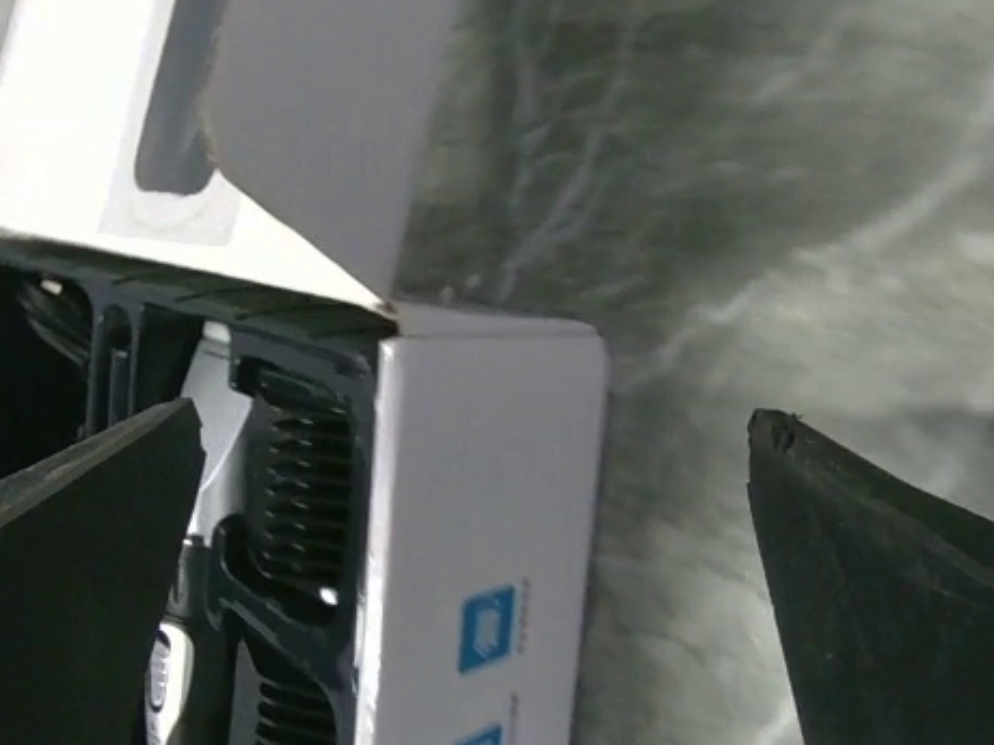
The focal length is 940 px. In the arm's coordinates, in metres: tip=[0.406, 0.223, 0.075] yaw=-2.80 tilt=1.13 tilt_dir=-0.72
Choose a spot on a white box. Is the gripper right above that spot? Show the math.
White box: pixel (165, 132)
Spot straight below the gripper: (698, 410)
Offset right in the image ~ -0.122 m
Offset up in the image ~ 0.068 m
Image right, in the arm's axes = (cos(yaw), sin(yaw)) = (cos(-2.80), sin(-2.80)) = (-0.942, -0.335)
Image up, in the arm's axes = (-sin(yaw), cos(yaw)) = (0.335, -0.942)
Move = offset right * image right + offset up * image up = -0.122 * (-0.942, -0.335) + 0.068 * (0.335, -0.942) = (0.138, -0.023) m
Target = tip + move = (0.406, 0.223) + (0.138, -0.023) = (0.544, 0.200) m
Length of the move = sqrt(0.138**2 + (-0.023)**2) = 0.140 m
Lined up (within 0.02 m)? 0.140 >= 0.02, so no
